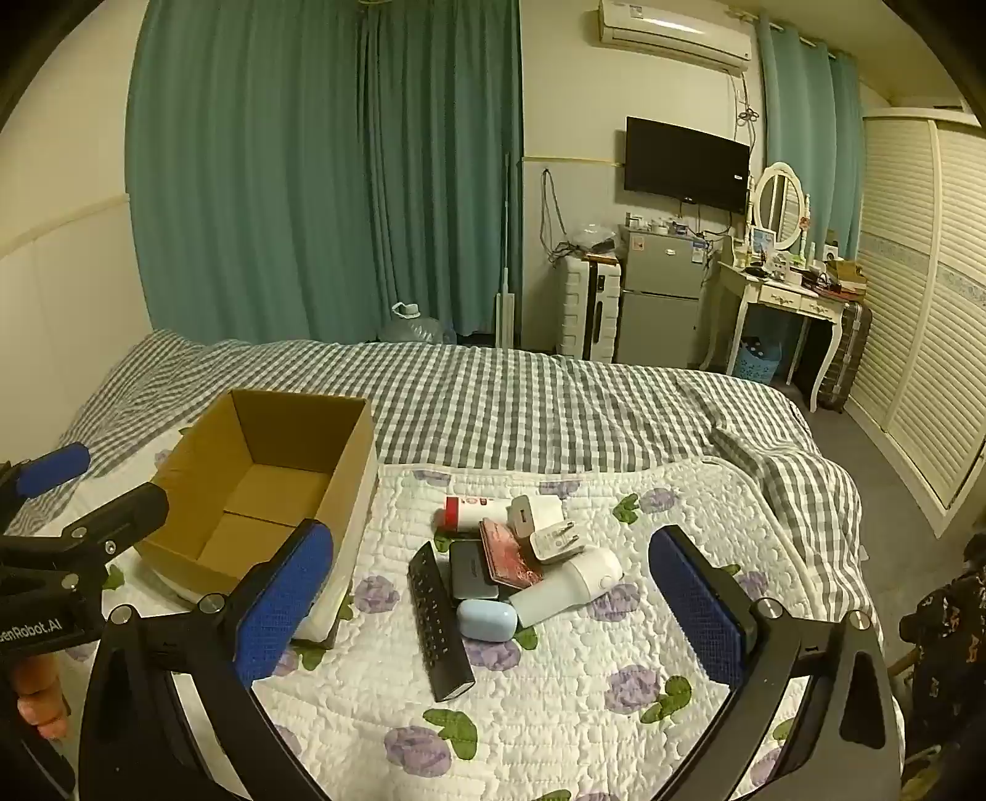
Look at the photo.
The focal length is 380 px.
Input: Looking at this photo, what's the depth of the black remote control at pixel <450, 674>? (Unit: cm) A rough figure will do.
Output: 23
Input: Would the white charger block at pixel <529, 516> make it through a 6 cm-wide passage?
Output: Yes
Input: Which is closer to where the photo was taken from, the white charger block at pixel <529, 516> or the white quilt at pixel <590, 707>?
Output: white quilt
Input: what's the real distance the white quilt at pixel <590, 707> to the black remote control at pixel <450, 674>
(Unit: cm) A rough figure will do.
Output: 11
